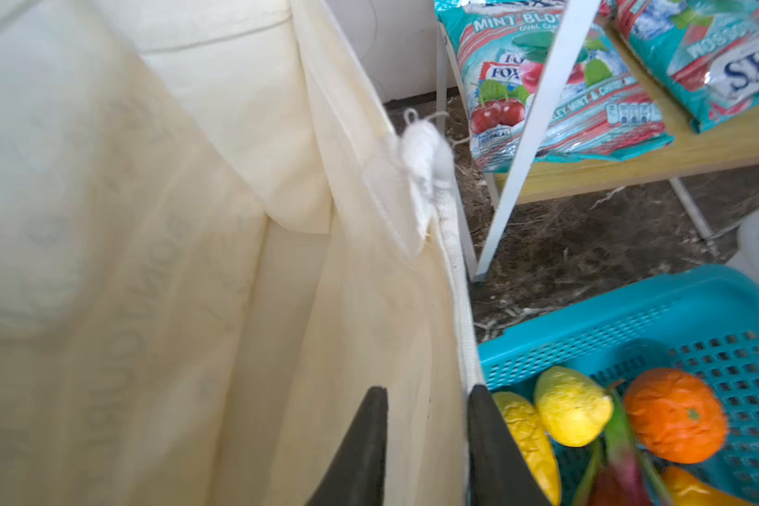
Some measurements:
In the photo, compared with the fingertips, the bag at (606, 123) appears higher.
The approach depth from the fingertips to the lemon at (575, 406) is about 0.100 metres.
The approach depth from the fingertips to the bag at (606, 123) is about 0.143 metres.
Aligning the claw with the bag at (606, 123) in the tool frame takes 0.119 metres to the right and 0.056 metres up.
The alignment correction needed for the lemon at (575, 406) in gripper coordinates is 0.123 metres to the right and 0.142 metres down.
